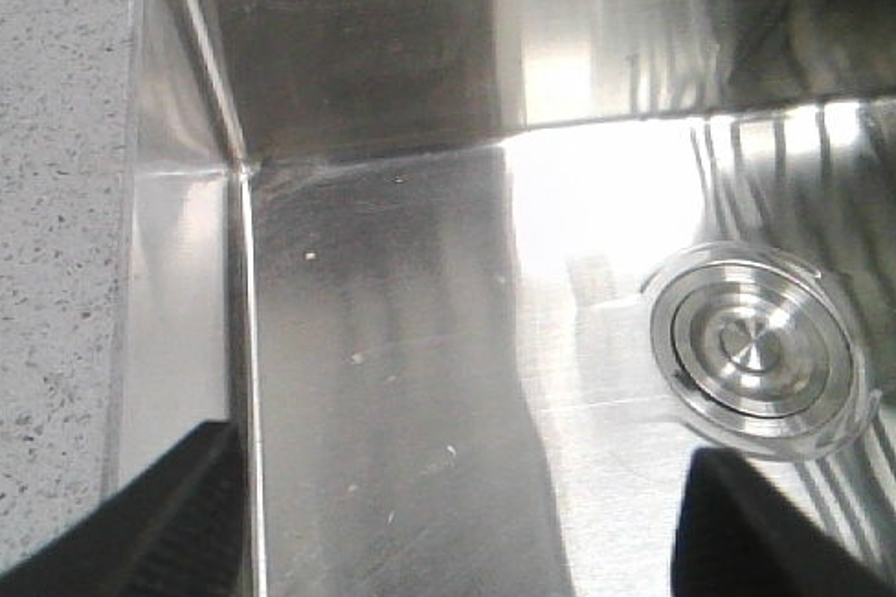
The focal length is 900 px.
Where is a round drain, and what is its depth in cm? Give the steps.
Location: (755, 348)
Edge pixels: (652, 329), (860, 364)
Size in pixels = sqrt((860 - 652)**2 + (364 - 329)**2) = 211 px
Actual size ~ 11.5 cm
Distance from the camera = focal length * actual size / size in pixels = 900 * 11.5 / 211 = 49.1 cm
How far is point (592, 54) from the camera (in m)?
0.532
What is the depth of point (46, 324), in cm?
26.9
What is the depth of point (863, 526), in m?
0.453
